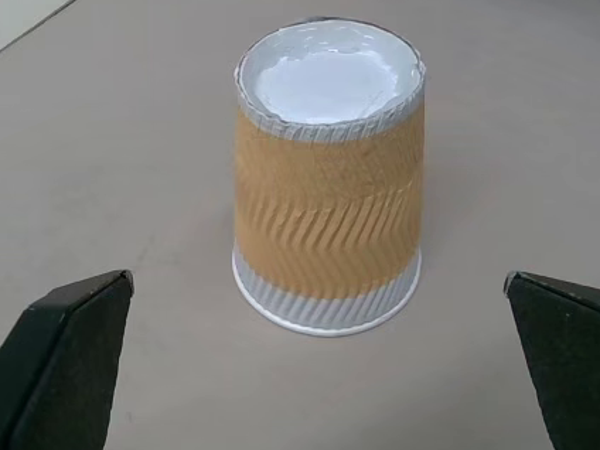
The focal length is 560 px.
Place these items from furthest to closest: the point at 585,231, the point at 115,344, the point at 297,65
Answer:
the point at 585,231 > the point at 297,65 > the point at 115,344

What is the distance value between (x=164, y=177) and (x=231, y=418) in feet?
0.399

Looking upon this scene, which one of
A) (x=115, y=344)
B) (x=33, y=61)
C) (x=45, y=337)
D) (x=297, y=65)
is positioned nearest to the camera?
(x=45, y=337)

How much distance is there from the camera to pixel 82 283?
90 millimetres

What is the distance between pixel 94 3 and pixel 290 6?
0.133 meters

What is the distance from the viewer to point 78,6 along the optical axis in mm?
374

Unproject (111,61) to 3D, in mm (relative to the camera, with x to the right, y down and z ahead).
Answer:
(-110, -96, 329)

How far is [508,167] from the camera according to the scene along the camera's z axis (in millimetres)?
256

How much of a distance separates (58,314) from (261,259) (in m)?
0.120

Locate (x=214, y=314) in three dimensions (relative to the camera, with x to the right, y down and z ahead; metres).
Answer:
(-0.033, 0.035, 0.214)

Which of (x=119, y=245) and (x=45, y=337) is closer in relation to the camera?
(x=45, y=337)

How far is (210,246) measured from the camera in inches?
9.23

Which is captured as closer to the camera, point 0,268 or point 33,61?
point 0,268

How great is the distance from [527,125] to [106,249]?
20.1 cm

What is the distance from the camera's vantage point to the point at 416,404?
0.186 m

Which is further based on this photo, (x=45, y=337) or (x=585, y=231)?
(x=585, y=231)

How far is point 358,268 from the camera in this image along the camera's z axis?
18.4 cm

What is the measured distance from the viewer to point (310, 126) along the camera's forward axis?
15.5 centimetres

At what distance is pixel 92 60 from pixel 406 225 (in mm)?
235

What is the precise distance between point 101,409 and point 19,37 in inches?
13.03

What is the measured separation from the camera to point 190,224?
0.796 feet

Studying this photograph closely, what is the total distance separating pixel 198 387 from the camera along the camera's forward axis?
19.5cm

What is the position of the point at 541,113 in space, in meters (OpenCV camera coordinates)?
(0.116, -0.053, 0.279)
